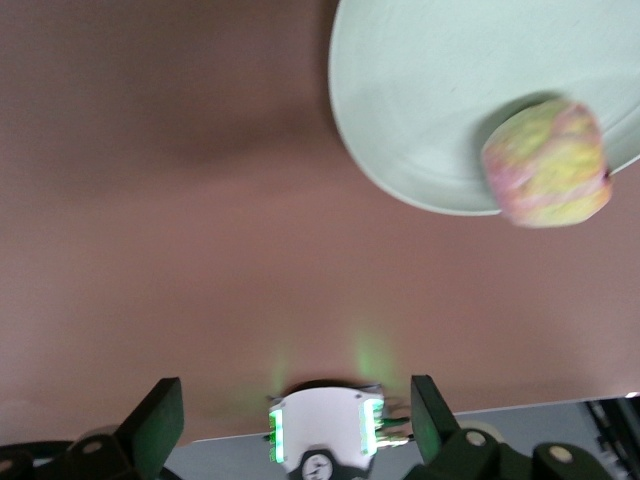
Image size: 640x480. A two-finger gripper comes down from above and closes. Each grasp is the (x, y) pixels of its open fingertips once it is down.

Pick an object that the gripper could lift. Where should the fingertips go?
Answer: [[472, 187], [619, 142]]

